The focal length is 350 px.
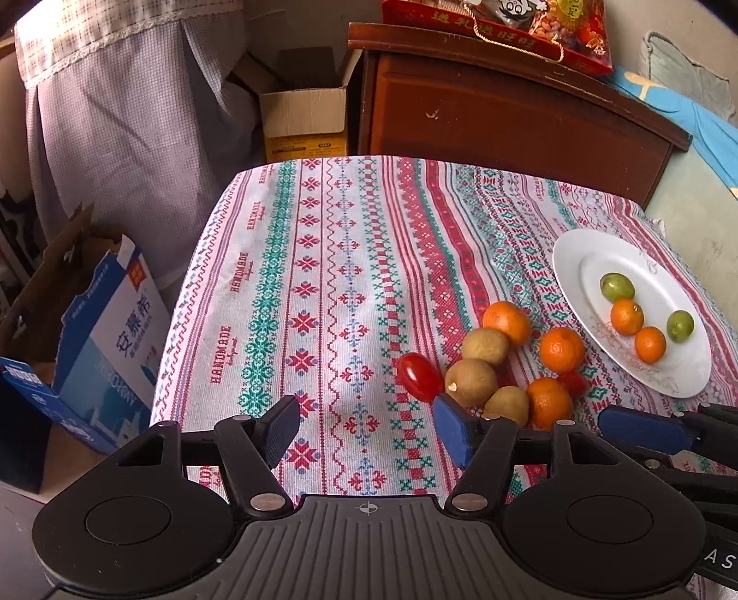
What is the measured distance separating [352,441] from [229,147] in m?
0.44

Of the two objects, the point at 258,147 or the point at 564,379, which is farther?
the point at 258,147

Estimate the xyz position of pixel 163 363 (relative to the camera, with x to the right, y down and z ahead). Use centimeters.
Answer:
(-13.4, 2.8, 19.3)

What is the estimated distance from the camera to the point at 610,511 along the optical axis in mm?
47

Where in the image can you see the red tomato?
(417, 375)

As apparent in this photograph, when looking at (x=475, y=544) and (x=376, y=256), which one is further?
(x=376, y=256)

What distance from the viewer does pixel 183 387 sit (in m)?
0.17

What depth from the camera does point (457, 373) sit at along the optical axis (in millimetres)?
180

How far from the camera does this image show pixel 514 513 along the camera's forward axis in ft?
0.18

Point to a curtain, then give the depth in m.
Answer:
(115, 115), 0.284 m

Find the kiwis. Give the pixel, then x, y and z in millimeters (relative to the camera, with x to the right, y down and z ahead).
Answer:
[471, 381], at (53, 33, 174)

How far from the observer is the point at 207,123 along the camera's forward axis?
14.41 inches

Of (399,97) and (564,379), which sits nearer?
(564,379)

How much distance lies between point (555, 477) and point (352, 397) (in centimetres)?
13.3

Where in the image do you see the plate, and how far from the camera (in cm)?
[565, 267], 26.4 cm

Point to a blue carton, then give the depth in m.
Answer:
(106, 341), 0.329 m

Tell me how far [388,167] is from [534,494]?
336mm

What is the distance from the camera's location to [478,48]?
24.9 centimetres

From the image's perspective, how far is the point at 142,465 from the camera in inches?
2.56

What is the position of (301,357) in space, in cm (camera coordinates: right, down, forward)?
(-4.1, 2.3, 20.1)

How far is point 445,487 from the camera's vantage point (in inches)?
6.20

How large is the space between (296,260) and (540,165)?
326mm
